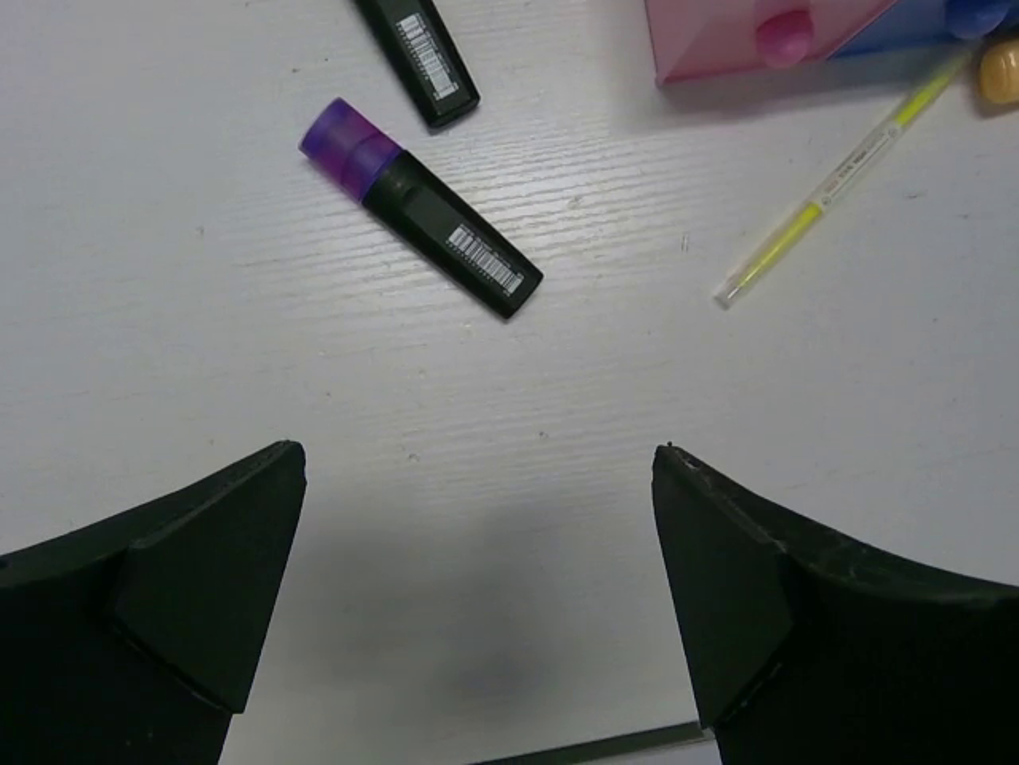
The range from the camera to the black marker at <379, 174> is 235mm.
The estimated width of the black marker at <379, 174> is 26mm.
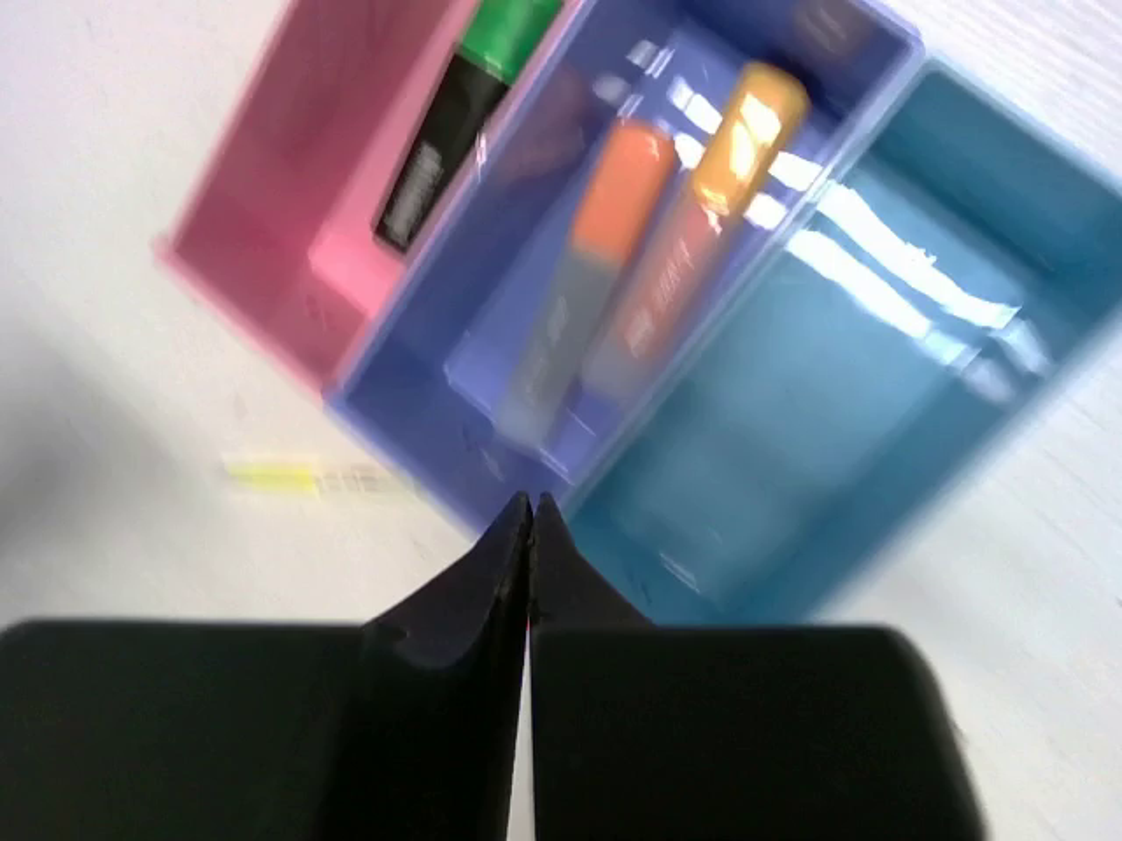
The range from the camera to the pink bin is 245mm.
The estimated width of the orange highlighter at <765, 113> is 21mm.
